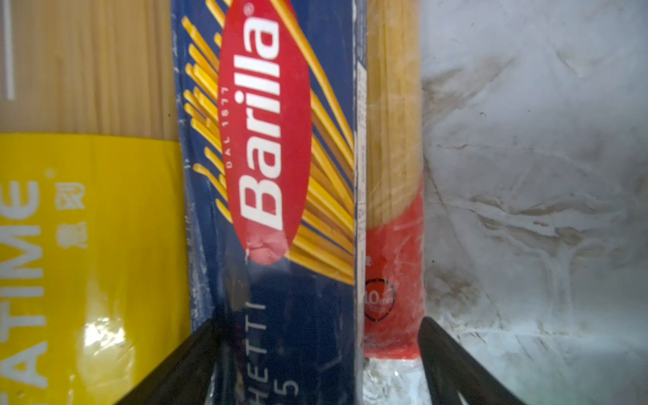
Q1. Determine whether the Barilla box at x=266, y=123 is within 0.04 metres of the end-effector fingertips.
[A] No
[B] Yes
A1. [A] No

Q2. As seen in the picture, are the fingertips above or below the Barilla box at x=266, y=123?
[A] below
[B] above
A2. [A] below

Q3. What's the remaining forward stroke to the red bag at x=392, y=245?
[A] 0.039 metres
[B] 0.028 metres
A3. [B] 0.028 metres

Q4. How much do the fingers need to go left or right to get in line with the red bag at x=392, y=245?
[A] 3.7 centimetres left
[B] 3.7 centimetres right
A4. [B] 3.7 centimetres right

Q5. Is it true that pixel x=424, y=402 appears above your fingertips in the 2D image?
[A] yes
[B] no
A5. [B] no

